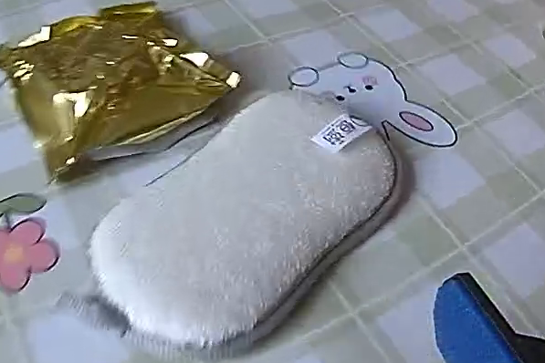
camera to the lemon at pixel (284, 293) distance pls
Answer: Not in frame
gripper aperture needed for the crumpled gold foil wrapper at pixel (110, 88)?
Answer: Approximately 4.1 inches
